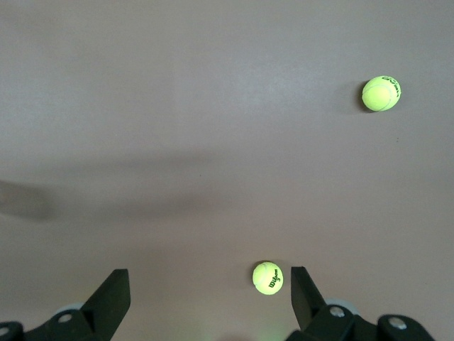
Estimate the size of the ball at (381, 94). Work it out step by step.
True span ≈ 6.6 cm
Edge pixels: (373, 78), (389, 108)
Span in the image = √((389 − 373)² + (108 − 78)²) = 34 px
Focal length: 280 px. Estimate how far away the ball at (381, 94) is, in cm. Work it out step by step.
Distance = focal length × true span ÷ span in the image = 280 × 6.6 ÷ 34 = 54.4 cm
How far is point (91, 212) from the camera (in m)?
0.615
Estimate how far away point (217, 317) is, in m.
0.677
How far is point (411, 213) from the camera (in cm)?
62.0
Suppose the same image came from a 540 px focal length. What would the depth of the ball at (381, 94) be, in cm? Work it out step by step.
Distance = focal length × true span ÷ span in the image = 540 × 6.6 ÷ 34 = 104.8 cm
